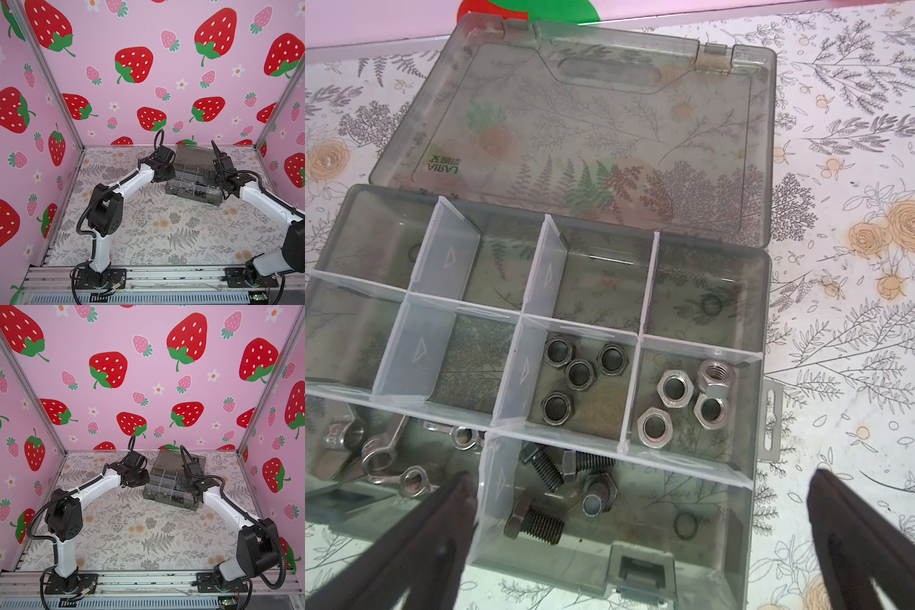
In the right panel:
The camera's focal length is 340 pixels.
Lateral offset, tool tip to the black bolts at (541, 470)? Roughly is fine.
With respect to the gripper tips, the lateral displacement of the black bolts at (541, 470) is 66 mm left.
Is the gripper going to be short of the wing nuts at (382, 456) even after moving 70 mm in the direction it points?
Yes.
By how much should the gripper move forward to bring its tips level with the black bolts at (541, 470)? Roughly is fine.
The gripper's remaining advance to be level with the black bolts at (541, 470) is 89 mm.
What's the left-right separation from the fingertips to the wing nuts at (382, 456)? Roughly is fine.
The lateral shift required before the jaws line up with the wing nuts at (382, 456) is 174 mm left.
